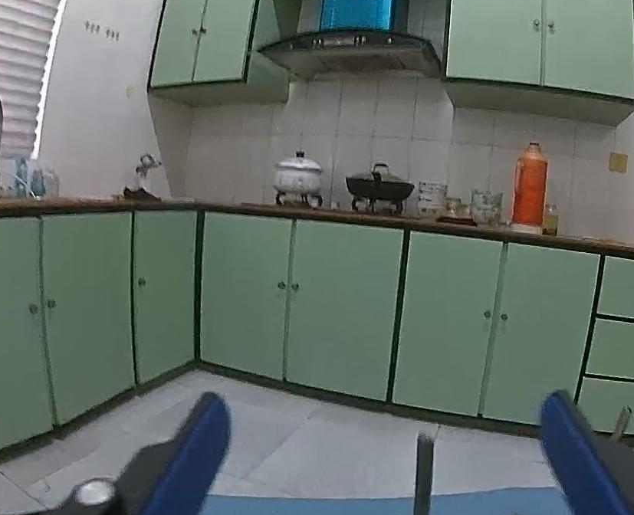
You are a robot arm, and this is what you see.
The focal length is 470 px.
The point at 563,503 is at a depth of 0.4 meters.
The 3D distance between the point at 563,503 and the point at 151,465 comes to 0.5 meters.
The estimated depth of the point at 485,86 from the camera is 1.7 meters.
